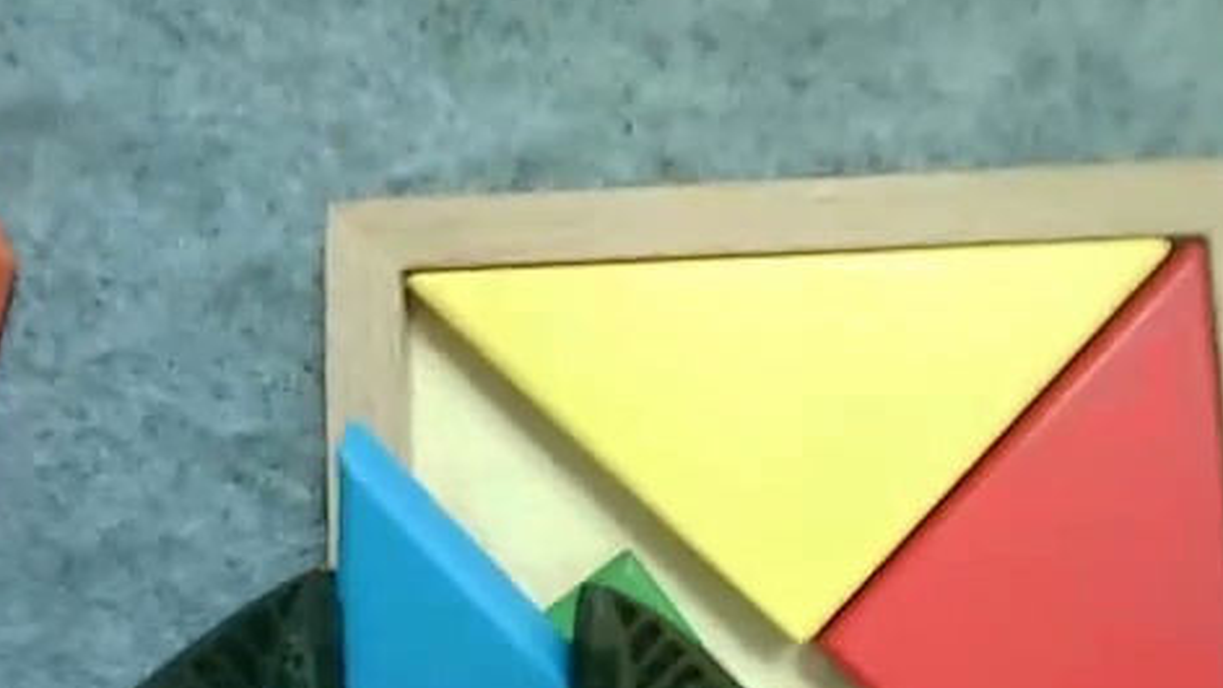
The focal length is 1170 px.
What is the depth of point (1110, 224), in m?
0.146
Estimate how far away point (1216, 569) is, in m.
0.141
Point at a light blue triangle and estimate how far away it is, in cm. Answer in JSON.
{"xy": [421, 619], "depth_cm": 12.2}
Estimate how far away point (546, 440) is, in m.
0.157
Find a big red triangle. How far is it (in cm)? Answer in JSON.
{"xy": [1091, 603], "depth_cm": 14.1}
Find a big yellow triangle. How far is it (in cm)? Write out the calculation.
Position in the image: (780, 395)
Edge pixels: (788, 256), (807, 640)
Span in the image = √((807 - 788)² + (640 - 256)²) = 384 px
Real span ≈ 4.8 cm
Distance = focal length × real span / span in the image = 1170 × 4.8 / 384 = 14.6 cm
